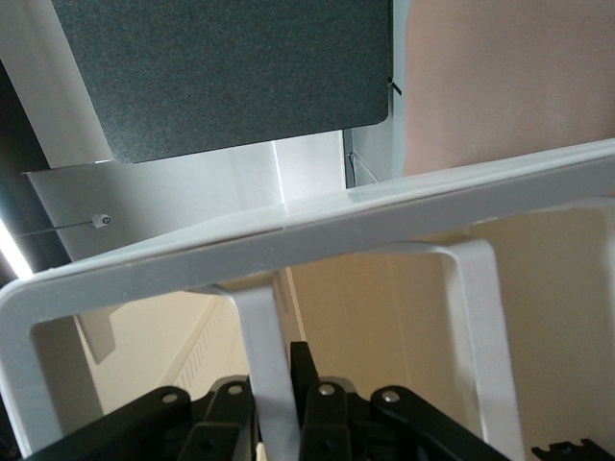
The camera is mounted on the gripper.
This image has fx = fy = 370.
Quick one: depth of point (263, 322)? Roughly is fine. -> It's roughly 111 millimeters from the lens.
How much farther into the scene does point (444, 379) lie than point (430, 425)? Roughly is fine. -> Point (444, 379) sits 45 millimeters further back.
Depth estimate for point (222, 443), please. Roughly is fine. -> I'd say 87 millimeters.
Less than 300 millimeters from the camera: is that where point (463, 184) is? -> Yep.
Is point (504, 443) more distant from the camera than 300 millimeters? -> Nope.
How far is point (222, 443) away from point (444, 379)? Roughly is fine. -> Roughly 94 millimeters in a straight line.
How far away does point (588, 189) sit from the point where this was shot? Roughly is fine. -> About 112 millimeters from the camera.
